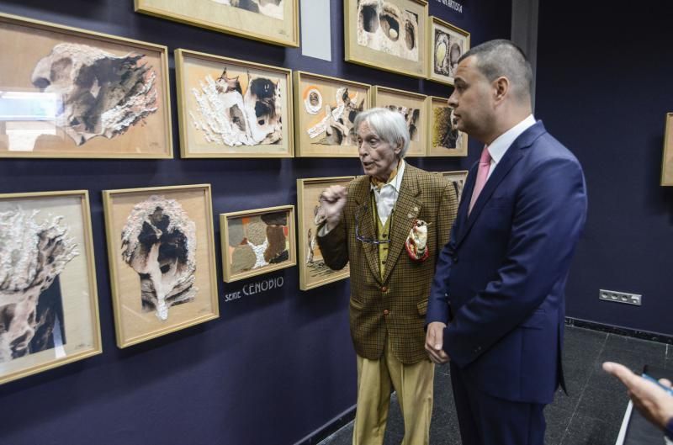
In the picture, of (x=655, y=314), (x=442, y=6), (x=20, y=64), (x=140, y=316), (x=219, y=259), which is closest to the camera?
(x=20, y=64)

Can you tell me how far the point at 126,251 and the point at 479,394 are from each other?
51.9 inches

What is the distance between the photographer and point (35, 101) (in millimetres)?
1334

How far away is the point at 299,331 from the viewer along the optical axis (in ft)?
7.70

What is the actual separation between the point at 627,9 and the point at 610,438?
11.2 feet

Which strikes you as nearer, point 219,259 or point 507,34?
point 219,259

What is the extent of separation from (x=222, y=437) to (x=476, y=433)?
3.75ft

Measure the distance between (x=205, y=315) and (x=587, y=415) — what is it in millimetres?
2419

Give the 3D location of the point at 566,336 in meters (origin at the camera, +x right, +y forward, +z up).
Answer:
(2.12, 4.02, -1.06)

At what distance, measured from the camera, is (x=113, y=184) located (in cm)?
156

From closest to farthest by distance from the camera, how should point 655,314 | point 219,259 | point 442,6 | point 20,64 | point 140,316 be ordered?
point 20,64 < point 140,316 < point 219,259 < point 442,6 < point 655,314

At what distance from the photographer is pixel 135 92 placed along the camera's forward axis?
1.56 meters

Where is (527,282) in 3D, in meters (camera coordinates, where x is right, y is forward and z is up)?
(0.53, 1.21, -0.17)

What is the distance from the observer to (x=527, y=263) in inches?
47.4

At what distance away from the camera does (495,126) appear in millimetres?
1407

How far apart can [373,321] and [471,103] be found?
0.97 meters

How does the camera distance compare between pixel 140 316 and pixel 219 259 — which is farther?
pixel 219 259

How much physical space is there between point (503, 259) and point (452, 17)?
8.68 feet

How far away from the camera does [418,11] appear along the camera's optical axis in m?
2.85

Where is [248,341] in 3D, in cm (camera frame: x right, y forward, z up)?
(-42, 209, -57)

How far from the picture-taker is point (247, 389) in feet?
6.90

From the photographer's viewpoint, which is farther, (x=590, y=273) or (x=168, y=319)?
(x=590, y=273)

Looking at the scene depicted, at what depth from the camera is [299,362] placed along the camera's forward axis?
236 cm
